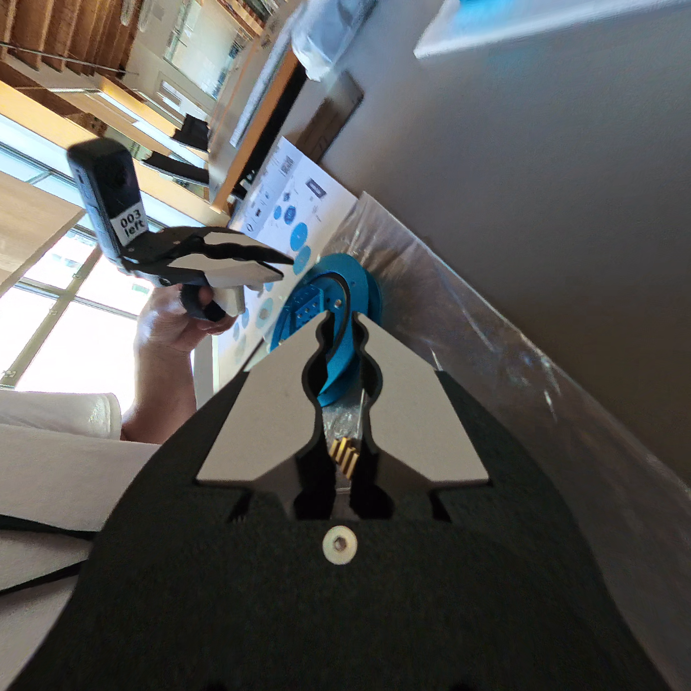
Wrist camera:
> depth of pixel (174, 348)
The estimated depth of pixel (174, 348) from the camera is 0.354 metres.
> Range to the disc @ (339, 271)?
From where the picture was taken, the disc @ (339, 271) is about 0.217 metres away.
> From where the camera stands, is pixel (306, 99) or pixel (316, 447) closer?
Comparing how far pixel (306, 99) and pixel (316, 447) are from the camera, the nearer is pixel (316, 447).
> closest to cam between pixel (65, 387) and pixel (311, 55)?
Between pixel (65, 387) and pixel (311, 55), the one that comes first in depth is pixel (311, 55).
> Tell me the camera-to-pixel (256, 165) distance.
The camera sees pixel (256, 165) at a depth of 0.958 metres.
